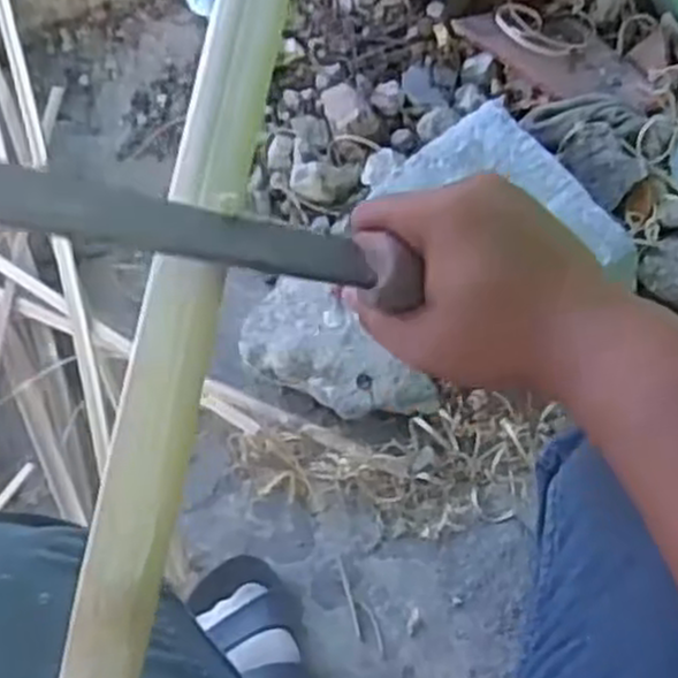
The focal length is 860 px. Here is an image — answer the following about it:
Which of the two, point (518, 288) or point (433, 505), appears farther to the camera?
point (433, 505)

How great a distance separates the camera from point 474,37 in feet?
3.078

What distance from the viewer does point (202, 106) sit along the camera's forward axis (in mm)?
358

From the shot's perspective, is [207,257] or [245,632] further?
[245,632]

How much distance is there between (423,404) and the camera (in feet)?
2.649

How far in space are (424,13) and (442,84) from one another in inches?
3.25

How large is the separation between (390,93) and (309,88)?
0.295ft

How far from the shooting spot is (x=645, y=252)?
31.98 inches

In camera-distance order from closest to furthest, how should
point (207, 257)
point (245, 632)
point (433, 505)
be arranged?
point (207, 257), point (245, 632), point (433, 505)

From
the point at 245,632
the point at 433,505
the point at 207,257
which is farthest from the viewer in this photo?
the point at 433,505

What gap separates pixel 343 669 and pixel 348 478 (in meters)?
0.170

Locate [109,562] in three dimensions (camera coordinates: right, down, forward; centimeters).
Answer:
(-7.9, 8.0, 31.3)

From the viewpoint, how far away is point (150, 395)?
1.073 ft

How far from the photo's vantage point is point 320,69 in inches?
38.41

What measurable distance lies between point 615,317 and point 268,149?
0.678 meters

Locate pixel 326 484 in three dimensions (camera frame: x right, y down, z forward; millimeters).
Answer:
(-10, 138, 813)

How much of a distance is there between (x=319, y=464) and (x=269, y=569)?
0.342 feet

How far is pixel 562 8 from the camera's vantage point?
0.953 m

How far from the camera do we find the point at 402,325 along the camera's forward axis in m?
0.366

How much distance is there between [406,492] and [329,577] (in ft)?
0.346

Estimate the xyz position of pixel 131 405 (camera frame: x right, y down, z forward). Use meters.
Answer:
(-0.073, 0.025, 0.326)

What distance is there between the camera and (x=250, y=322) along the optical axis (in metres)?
0.859
